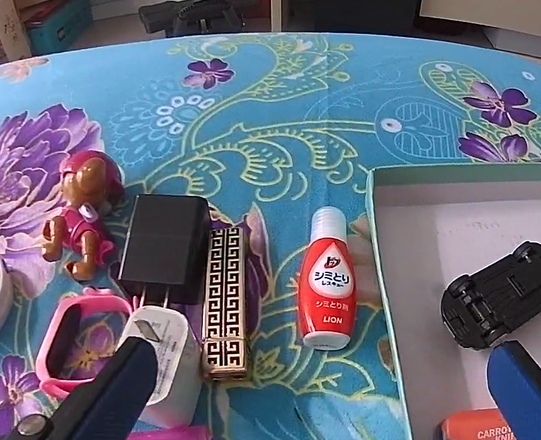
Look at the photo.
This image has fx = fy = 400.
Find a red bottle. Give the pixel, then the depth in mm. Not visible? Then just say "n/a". <328, 280>, 182 mm
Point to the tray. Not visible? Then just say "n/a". <525, 176>
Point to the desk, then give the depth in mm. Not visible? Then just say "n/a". <247, 105>, 290 mm
